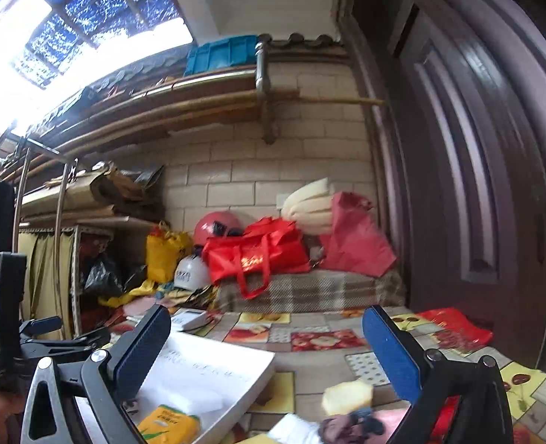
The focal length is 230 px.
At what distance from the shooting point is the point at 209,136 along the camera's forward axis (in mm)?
1324

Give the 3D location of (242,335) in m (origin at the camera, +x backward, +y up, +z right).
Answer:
(-0.518, -0.279, -0.076)

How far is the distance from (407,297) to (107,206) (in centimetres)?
126.4

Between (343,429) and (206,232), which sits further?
(206,232)

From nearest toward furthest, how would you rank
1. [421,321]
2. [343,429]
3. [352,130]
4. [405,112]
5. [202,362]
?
[343,429], [202,362], [421,321], [405,112], [352,130]

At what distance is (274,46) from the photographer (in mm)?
1353

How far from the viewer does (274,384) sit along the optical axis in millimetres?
292

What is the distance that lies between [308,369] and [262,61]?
41.44 inches

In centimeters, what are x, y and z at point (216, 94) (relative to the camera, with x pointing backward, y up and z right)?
(-92.5, 59.3, -25.3)

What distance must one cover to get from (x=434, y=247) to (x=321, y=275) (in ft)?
1.61

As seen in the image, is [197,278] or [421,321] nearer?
[421,321]

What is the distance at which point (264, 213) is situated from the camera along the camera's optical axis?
1.23m

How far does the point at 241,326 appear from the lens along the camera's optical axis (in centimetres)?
58.2

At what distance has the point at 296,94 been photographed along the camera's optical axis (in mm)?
868

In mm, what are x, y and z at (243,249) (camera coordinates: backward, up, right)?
(-875, -106, -114)

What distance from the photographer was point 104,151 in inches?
53.00

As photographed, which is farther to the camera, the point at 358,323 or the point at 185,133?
the point at 185,133

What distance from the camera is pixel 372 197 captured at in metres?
1.20

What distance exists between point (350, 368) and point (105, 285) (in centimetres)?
106.5

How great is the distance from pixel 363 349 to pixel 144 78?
82.24 inches

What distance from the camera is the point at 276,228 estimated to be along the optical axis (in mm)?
900

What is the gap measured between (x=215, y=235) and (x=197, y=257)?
139mm

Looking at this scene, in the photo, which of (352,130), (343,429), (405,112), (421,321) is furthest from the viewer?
(352,130)
